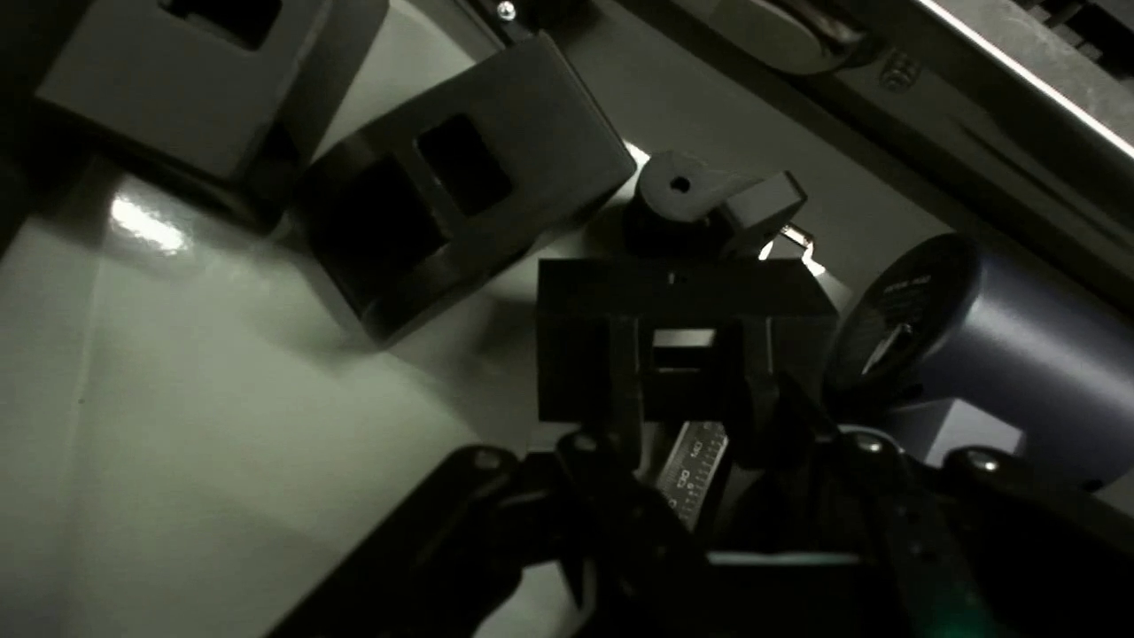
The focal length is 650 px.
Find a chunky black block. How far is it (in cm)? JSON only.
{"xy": [540, 133], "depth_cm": 16.4}
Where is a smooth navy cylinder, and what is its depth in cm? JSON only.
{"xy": [1036, 354], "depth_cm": 17.7}
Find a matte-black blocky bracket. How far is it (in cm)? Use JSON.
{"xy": [686, 289], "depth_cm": 16.0}
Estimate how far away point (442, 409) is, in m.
0.196
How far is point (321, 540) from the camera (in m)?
0.185
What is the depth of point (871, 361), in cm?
19.5
